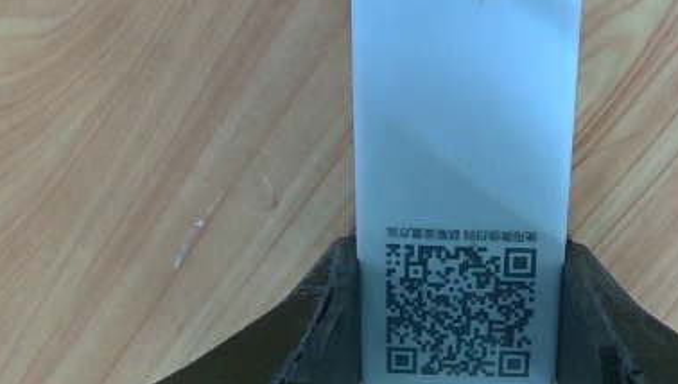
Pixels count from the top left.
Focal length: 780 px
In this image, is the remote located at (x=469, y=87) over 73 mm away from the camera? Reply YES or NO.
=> YES.
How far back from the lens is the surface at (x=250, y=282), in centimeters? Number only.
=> 16.1
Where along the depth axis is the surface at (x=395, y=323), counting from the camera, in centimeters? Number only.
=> 13.3
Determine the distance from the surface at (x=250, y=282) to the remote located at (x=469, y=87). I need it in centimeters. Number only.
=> 6.6
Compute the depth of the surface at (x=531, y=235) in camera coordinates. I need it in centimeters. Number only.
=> 12.4
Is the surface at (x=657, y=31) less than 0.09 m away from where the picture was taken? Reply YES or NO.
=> NO.
